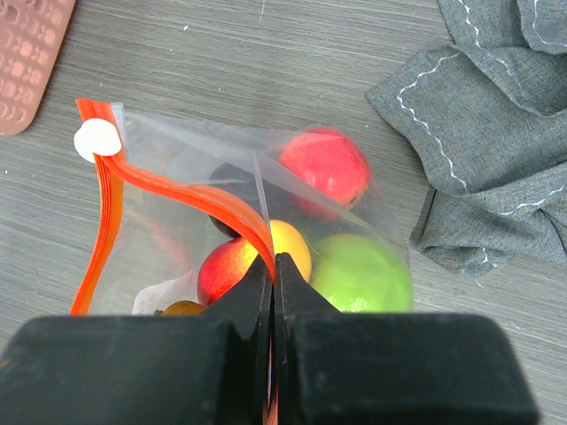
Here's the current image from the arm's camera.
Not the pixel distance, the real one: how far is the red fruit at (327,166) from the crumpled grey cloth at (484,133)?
about 15 cm
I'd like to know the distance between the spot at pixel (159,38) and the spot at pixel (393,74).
about 25 cm
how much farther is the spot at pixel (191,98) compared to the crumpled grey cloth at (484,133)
about 6 cm
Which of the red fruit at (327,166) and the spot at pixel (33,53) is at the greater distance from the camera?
the spot at pixel (33,53)
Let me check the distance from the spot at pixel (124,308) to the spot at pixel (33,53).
about 27 cm
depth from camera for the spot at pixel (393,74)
about 33 cm
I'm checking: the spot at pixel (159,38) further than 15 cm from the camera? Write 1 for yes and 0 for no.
1
